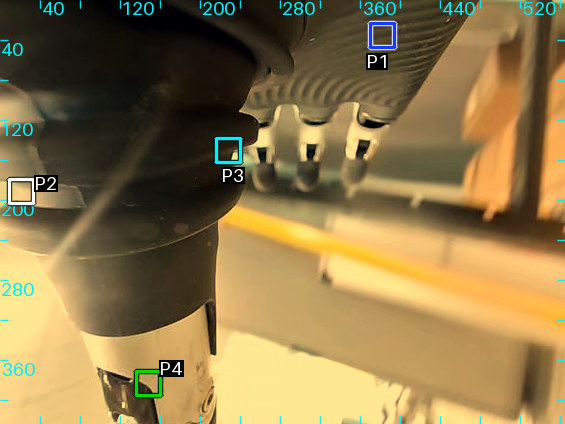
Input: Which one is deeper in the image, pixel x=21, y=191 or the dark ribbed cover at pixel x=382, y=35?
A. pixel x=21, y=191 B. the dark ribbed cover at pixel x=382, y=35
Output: B
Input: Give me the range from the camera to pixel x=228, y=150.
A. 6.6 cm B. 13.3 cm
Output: A
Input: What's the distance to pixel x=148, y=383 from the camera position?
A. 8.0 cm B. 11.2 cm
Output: A
